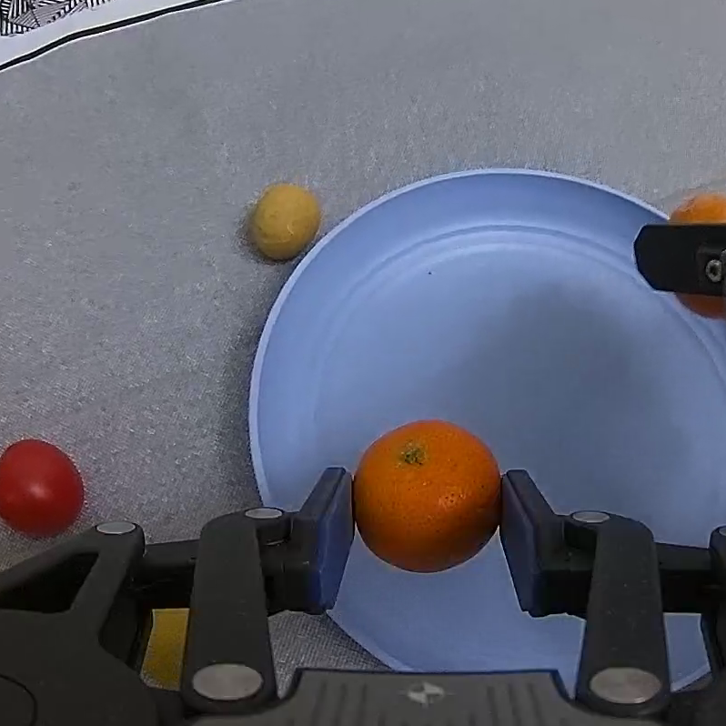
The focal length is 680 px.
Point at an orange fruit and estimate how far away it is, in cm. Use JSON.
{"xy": [426, 487], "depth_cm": 13.6}
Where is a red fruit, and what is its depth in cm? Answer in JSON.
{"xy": [36, 487], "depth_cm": 17.9}
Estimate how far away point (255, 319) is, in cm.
24.6
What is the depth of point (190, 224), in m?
0.261
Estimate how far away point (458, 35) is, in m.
0.340
